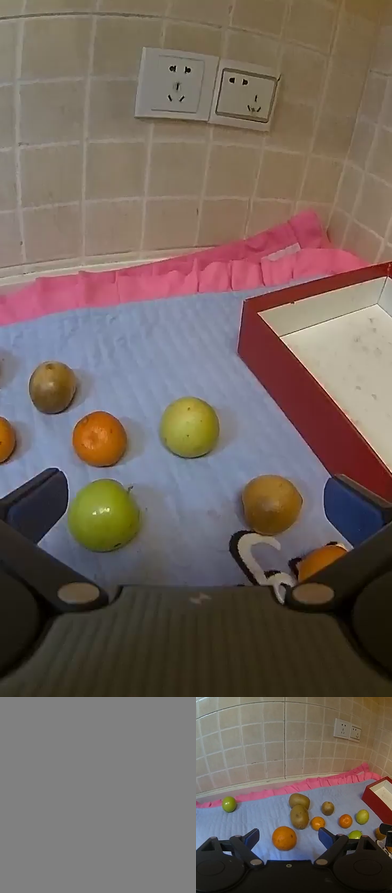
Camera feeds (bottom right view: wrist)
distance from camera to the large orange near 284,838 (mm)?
Its depth is about 227 mm.
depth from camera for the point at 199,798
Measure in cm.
The camera is 34.7 cm from the point at 199,798.
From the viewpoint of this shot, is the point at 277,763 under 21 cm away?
No.
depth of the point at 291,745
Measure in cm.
It's roughly 38.7 cm from the lens.
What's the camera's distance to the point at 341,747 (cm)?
44.9 cm or so.
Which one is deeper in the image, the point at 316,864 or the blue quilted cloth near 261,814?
I think the blue quilted cloth near 261,814.
